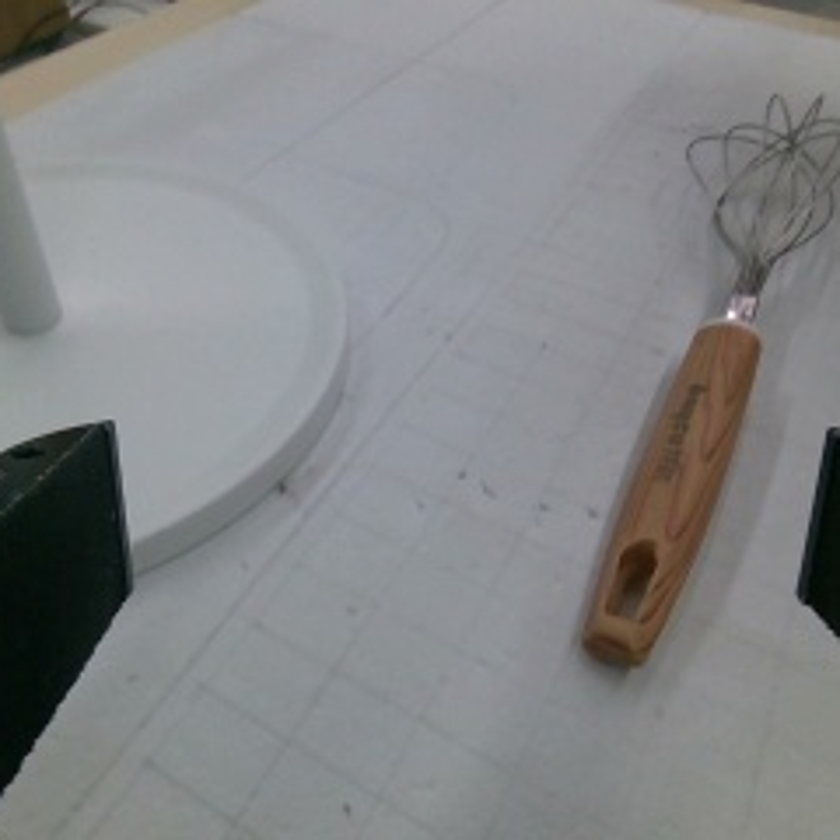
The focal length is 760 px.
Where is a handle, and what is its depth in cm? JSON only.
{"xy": [670, 502], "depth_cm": 20.0}
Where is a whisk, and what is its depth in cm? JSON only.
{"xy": [768, 166], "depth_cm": 37.7}
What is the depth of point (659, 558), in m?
0.190
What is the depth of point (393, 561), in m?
0.205
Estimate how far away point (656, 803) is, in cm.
16.5
